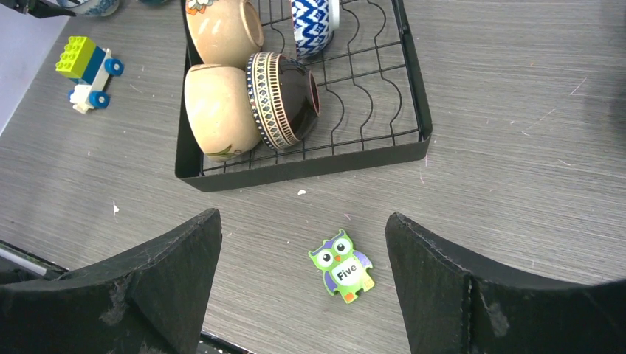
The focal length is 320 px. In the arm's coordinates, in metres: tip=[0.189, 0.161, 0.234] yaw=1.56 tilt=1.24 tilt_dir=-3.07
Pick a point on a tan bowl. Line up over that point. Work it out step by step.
Tan bowl: pixel (222, 20)
Spot straight below the gripper: (354, 263)
Gap right in the image ~ -0.129 m
Gap up in the image ~ 0.276 m
Image right, in the arm's axes = (cos(yaw), sin(yaw)) = (cos(1.56), sin(1.56)) = (0.011, 1.000)
Image up, in the arm's axes = (-sin(yaw), cos(yaw)) = (-1.000, 0.011)
Move = gap right * image right + gap up * image up = -0.129 * (0.011, 1.000) + 0.276 * (-1.000, 0.011) = (-0.277, -0.126) m
Target = tip + move = (0.189, 0.161) + (-0.277, -0.126) = (-0.088, 0.035) m
Length of the move = sqrt((-0.277)**2 + (-0.126)**2) = 0.304 m
Lined up to begin with (within 0.02 m)? 0.304 >= 0.02, so no
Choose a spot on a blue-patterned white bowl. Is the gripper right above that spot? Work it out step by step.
Blue-patterned white bowl: pixel (314, 29)
Spot straight below the gripper: (354, 263)
Gap right in the image ~ -0.024 m
Gap up in the image ~ 0.261 m
Image right, in the arm's axes = (cos(yaw), sin(yaw)) = (cos(1.56), sin(1.56)) = (0.011, 1.000)
Image up, in the arm's axes = (-sin(yaw), cos(yaw)) = (-1.000, 0.011)
Move = gap right * image right + gap up * image up = -0.024 * (0.011, 1.000) + 0.261 * (-1.000, 0.011) = (-0.261, -0.021) m
Target = tip + move = (0.189, 0.161) + (-0.261, -0.021) = (-0.072, 0.140) m
Length of the move = sqrt((-0.261)**2 + (-0.021)**2) = 0.262 m
Lined up (within 0.02 m)? 0.262 >= 0.02, so no
